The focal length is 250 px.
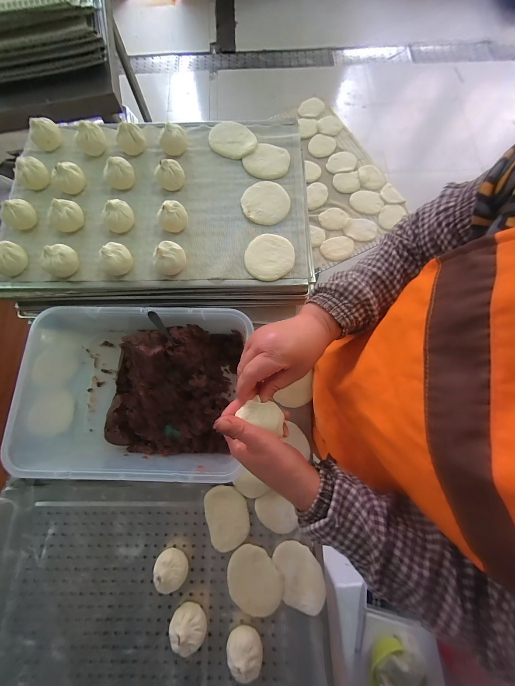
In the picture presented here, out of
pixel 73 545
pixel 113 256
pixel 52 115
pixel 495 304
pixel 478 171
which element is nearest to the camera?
pixel 495 304

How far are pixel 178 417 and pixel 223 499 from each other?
0.174 m

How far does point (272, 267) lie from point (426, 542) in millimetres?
398

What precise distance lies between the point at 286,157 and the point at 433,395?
53.0 centimetres

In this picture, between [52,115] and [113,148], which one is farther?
[52,115]

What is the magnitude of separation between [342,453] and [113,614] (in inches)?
19.17

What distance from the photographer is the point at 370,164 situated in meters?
0.821

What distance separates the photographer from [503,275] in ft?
0.541

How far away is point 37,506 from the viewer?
0.466 meters

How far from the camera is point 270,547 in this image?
17.76 inches

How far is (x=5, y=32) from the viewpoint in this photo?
23.62 inches

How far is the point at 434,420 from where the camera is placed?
184 mm

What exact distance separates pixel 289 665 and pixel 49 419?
1.926 ft

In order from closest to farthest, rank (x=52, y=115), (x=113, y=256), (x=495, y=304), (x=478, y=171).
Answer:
(x=495, y=304), (x=113, y=256), (x=52, y=115), (x=478, y=171)

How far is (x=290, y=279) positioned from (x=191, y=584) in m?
0.563

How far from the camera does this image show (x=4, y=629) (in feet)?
1.375

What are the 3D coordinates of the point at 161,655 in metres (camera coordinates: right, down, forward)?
(-0.161, 0.511, 0.414)

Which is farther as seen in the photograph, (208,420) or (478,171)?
(478,171)

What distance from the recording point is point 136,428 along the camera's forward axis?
0.470 metres

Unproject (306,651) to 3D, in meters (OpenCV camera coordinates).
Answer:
(0.075, 0.487, 0.409)

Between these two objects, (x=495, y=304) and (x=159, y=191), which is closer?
(x=495, y=304)

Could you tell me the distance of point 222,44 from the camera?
1.830m

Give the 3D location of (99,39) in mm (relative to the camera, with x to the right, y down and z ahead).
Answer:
(-449, -856, 654)
